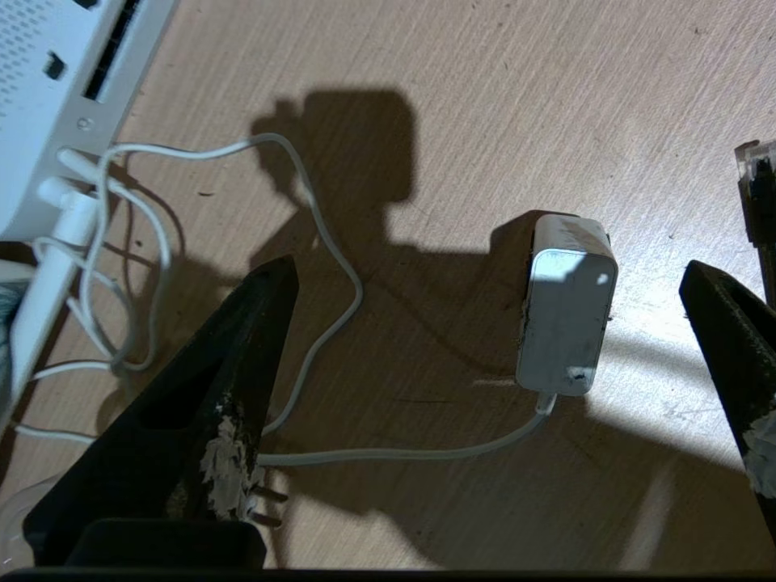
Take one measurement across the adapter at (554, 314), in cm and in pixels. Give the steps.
Real size ~ 2.8 cm
Edge pixels: (523, 310), (607, 321)
Apparent size = sqrt((607 - 523)**2 + (321 - 310)**2) = 85 px
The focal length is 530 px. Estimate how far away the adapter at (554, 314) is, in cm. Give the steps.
Distance = focal length * real size / apparent size = 530 * 2.8 / 85 = 17.5 cm
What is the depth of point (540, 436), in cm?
24.3
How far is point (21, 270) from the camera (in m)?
0.253
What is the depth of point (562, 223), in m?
0.206
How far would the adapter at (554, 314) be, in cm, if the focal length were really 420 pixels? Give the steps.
Distance = focal length * real size / apparent size = 420 * 2.8 / 85 = 13.8 cm
